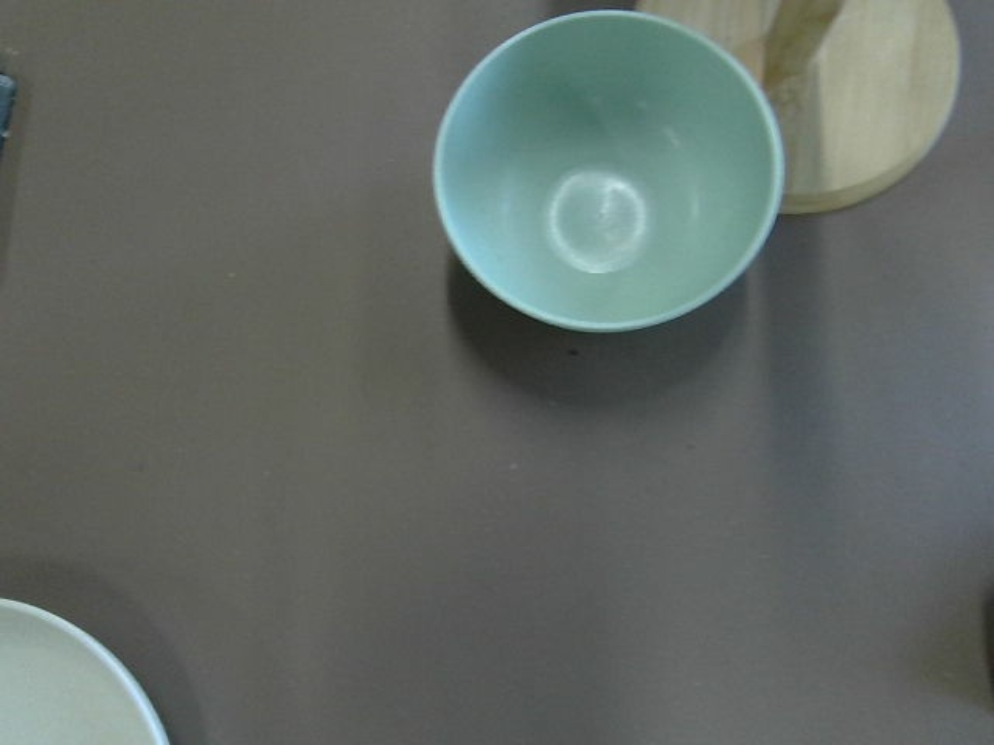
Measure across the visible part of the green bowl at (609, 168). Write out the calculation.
Physical size ≈ 13.5 cm
Edges: (454, 95), (760, 247)
Size in pixels = sqrt((760 - 454)^2 + (247 - 95)^2) = 342 px
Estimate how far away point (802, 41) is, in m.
0.300
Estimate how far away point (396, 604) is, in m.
0.313
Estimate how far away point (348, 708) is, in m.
0.307
